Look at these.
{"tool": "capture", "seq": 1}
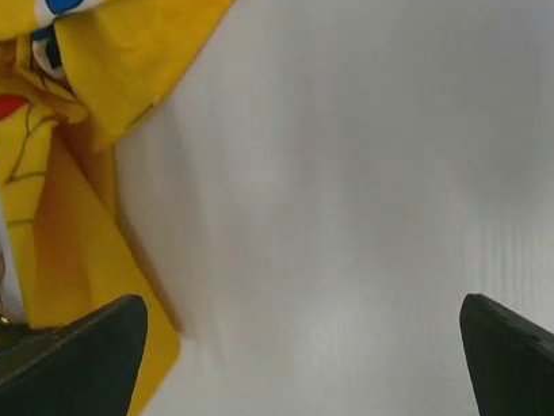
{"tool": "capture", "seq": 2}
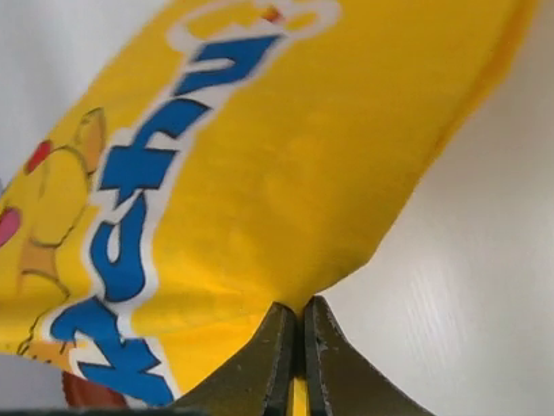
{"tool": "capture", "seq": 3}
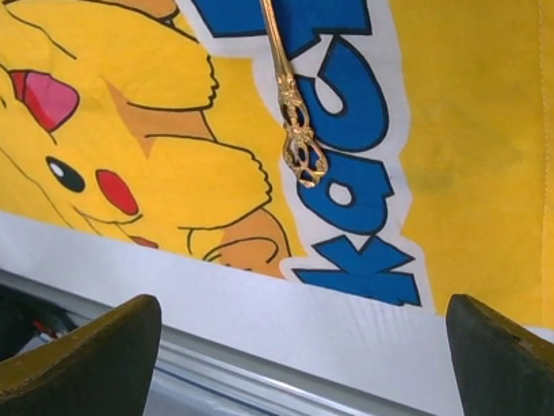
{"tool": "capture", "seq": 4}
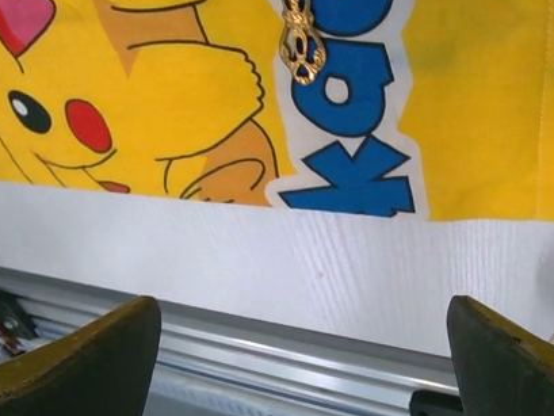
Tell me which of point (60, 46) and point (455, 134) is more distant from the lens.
Point (60, 46).

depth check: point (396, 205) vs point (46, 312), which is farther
Point (46, 312).

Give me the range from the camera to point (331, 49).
21 centimeters.

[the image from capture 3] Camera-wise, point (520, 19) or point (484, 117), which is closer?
Point (520, 19).

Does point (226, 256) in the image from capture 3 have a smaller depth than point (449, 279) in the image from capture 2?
Yes.

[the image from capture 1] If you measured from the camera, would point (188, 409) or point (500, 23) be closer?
Point (500, 23).

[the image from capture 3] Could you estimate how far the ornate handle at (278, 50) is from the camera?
18 centimeters.

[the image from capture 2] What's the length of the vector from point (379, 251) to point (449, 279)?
6 centimeters.

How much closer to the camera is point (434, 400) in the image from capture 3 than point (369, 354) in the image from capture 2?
14 centimeters.

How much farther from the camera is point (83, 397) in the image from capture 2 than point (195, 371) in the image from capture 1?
41 centimeters.

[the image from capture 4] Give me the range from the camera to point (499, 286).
26 centimeters.

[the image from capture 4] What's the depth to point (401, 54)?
20 centimeters.

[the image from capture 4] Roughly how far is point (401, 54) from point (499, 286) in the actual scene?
13 centimeters.

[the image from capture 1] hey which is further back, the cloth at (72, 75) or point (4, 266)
Point (4, 266).

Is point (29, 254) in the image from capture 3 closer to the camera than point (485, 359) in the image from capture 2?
No.

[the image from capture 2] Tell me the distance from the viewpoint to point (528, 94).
32 centimeters.

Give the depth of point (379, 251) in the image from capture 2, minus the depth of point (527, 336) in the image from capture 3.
31 centimeters.

